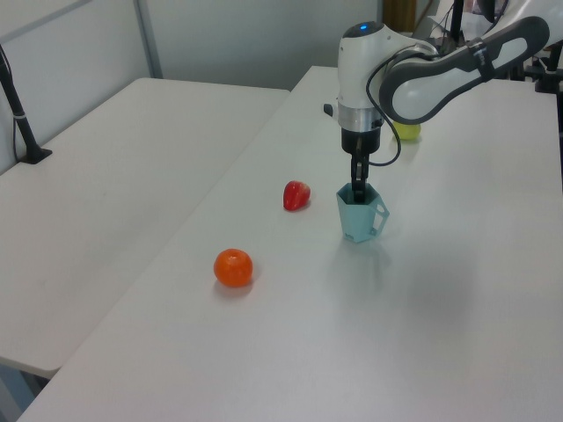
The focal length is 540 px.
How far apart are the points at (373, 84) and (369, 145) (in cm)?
12.3
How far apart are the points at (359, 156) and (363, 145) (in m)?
0.02
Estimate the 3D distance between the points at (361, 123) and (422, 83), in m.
0.17
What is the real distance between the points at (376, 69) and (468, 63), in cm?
16.2
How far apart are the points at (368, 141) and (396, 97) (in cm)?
16.9
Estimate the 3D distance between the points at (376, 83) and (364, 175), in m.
0.21
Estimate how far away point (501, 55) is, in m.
0.80
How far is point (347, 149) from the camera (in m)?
1.02
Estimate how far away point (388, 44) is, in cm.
90.1
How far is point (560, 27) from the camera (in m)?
0.79
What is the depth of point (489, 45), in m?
0.79
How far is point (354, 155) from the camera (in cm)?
101.9
